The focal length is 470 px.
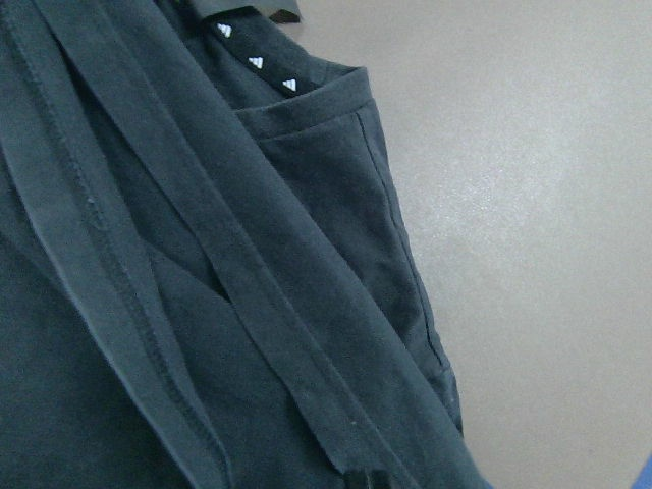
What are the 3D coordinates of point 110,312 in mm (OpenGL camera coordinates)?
(-78, -25, -169)

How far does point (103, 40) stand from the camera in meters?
0.196

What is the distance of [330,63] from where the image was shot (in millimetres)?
230

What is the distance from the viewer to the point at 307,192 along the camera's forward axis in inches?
8.53

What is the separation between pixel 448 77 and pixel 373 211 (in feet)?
0.305

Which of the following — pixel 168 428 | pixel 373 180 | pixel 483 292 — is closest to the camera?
pixel 168 428

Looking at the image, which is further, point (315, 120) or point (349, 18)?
point (349, 18)

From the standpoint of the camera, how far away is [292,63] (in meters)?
0.227

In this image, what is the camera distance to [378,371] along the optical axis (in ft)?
0.631

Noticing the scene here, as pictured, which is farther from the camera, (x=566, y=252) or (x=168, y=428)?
(x=566, y=252)

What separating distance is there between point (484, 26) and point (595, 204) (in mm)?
115

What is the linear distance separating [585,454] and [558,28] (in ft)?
0.767

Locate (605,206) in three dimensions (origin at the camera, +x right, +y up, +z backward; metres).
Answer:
(0.154, 0.020, -0.260)

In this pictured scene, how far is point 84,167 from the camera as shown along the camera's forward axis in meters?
0.182

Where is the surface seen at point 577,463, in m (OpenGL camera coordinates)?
(0.123, -0.109, -0.231)

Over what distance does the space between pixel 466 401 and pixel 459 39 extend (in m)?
0.189

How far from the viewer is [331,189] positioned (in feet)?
0.706

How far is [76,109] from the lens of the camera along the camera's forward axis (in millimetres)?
188

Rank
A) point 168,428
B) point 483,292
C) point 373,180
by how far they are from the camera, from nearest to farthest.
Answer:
point 168,428
point 373,180
point 483,292

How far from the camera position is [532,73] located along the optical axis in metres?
0.263

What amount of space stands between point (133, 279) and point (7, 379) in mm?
62

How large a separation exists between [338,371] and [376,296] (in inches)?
1.49
